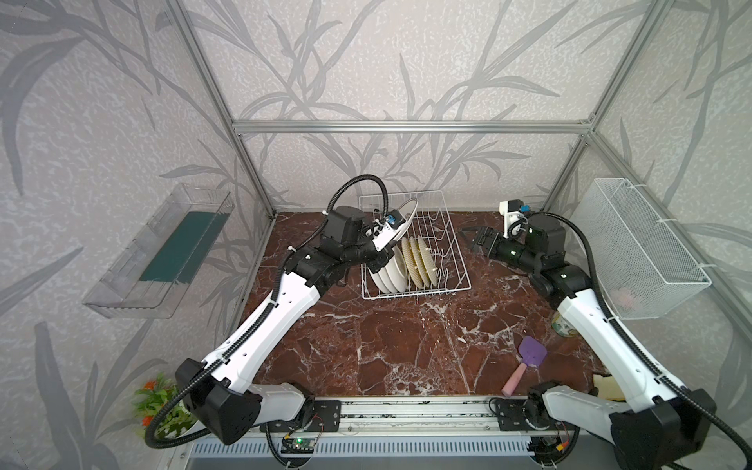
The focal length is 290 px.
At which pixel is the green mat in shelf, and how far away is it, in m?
(198, 234), 0.668 m
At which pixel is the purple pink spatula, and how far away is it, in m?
(531, 352), 0.838 m
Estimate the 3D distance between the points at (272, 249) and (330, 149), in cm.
44.2
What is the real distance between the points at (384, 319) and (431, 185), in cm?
57.5
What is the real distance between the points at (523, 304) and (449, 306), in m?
0.248
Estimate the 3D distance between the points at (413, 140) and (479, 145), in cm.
24.0
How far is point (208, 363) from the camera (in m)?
0.403
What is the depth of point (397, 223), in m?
0.596
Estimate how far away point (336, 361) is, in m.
0.845
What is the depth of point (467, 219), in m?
1.217
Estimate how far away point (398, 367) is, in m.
0.836
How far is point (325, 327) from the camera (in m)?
0.911
